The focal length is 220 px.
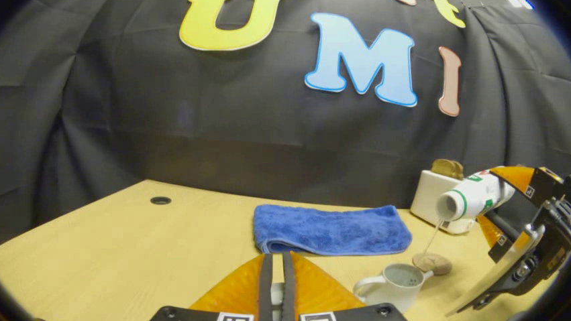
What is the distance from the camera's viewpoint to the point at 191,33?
52.5 centimetres

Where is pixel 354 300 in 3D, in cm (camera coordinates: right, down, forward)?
(3.3, 7.3, 7.6)

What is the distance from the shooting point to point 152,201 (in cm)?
50.2

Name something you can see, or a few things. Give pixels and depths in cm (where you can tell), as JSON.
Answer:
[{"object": "table", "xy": [112, 258], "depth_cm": 22.2}, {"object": "white teapot", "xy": [394, 285], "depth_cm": 18.3}, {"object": "lid", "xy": [277, 299]}, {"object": "folded blue towel", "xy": [330, 230], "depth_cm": 43.1}, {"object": "bottle", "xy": [474, 196]}, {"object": "white toaster", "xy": [433, 194], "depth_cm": 57.9}]

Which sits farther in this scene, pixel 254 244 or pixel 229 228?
pixel 229 228

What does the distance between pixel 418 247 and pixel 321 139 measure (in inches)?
17.83

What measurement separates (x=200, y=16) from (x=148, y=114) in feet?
1.358

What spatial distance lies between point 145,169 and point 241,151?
36.8 cm

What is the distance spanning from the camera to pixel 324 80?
626 mm

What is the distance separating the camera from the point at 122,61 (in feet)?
1.641

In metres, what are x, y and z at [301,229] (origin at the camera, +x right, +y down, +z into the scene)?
(0.034, 0.161, 0.425)

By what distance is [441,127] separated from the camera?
26.69 inches

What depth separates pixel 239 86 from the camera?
0.616 m

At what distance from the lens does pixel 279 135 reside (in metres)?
0.656

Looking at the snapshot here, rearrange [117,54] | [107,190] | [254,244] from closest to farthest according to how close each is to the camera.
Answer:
[254,244], [117,54], [107,190]

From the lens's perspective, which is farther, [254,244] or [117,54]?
[117,54]

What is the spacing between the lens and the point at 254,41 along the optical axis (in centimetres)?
56.6

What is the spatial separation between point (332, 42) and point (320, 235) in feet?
2.130
